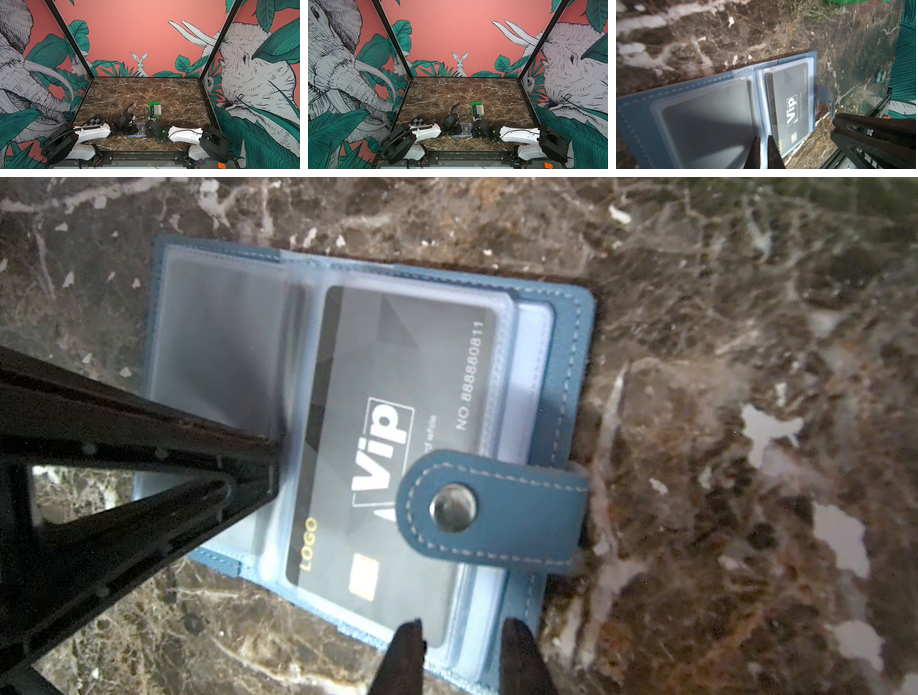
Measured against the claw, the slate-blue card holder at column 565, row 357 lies right.
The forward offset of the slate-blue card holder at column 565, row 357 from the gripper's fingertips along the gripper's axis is 0.04 m.
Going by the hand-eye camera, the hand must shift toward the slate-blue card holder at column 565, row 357 up.
